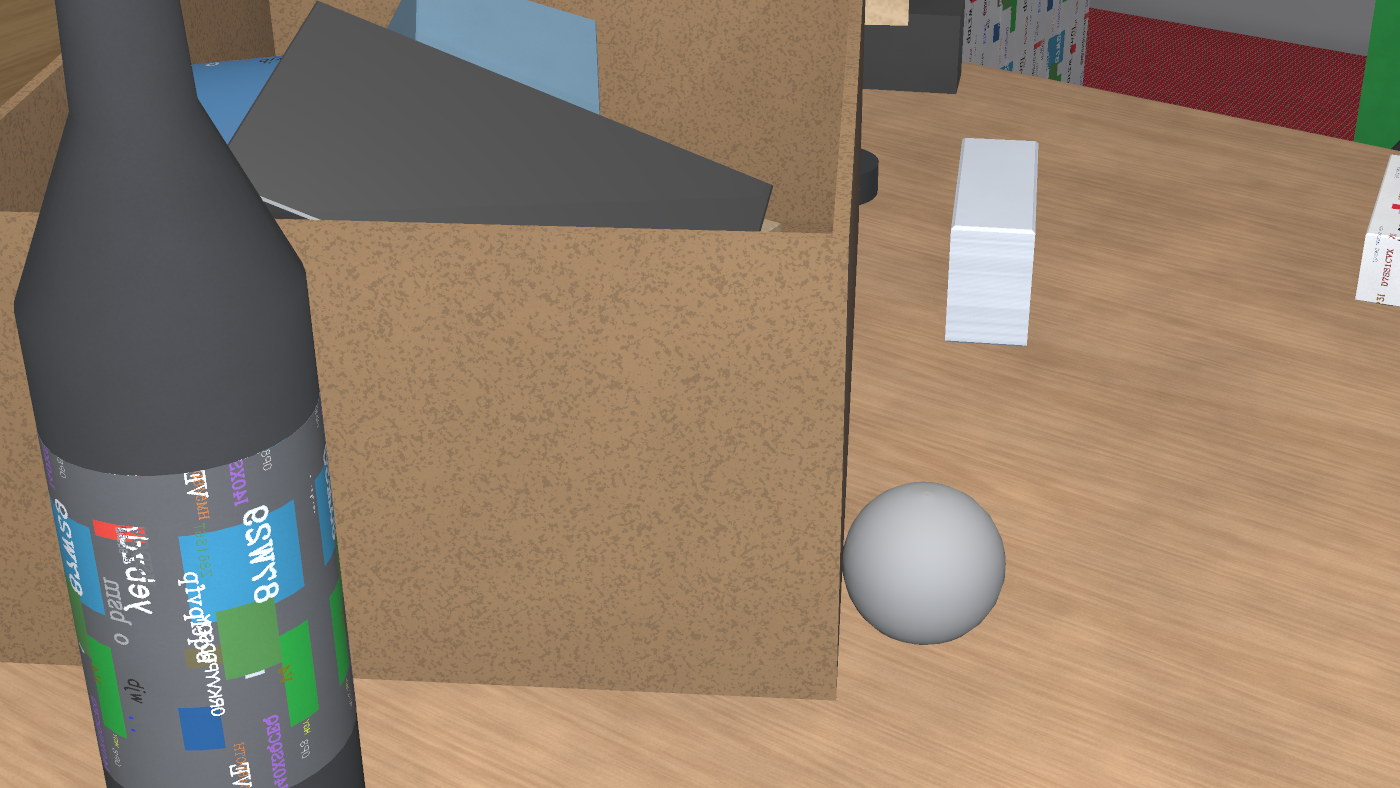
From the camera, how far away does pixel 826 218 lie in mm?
1018

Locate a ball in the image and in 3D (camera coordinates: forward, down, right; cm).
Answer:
(923, 563), at (66.8, 5.7, 7.5)

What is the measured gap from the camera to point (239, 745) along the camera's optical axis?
561 millimetres

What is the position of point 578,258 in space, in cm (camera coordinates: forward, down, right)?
(60.3, -4.1, -3.7)

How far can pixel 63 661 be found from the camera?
27.39 inches

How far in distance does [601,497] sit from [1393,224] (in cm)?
47.1

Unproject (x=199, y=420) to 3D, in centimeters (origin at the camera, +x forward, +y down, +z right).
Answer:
(51.1, 0.7, -12.9)

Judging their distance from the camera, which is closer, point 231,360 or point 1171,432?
point 231,360

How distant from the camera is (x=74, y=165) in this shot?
49.8cm

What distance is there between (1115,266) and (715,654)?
395 millimetres

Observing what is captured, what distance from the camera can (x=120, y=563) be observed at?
53.1 centimetres

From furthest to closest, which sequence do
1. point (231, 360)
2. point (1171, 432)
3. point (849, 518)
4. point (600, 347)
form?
1. point (1171, 432)
2. point (849, 518)
3. point (600, 347)
4. point (231, 360)

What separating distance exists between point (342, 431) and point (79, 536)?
12.1cm

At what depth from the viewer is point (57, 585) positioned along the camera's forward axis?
0.68 metres

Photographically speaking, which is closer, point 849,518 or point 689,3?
point 849,518

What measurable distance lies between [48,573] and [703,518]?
226mm

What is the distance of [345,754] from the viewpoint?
59.4 cm

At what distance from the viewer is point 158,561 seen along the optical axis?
528 mm
